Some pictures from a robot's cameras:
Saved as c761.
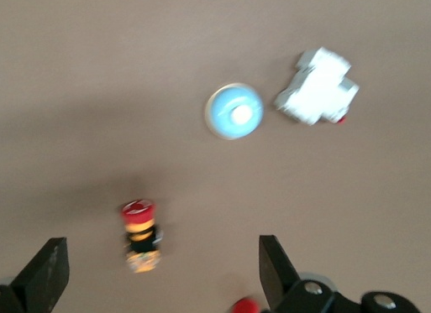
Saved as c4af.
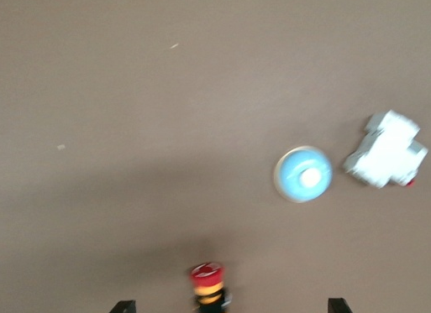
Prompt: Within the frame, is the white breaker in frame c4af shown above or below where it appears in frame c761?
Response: below

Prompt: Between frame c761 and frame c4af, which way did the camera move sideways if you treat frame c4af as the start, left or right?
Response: right

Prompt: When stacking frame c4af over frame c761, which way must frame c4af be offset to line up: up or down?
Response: up

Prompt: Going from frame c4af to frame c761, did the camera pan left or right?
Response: right

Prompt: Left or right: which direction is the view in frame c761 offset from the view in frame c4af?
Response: right

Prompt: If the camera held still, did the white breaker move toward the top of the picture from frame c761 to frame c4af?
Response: no

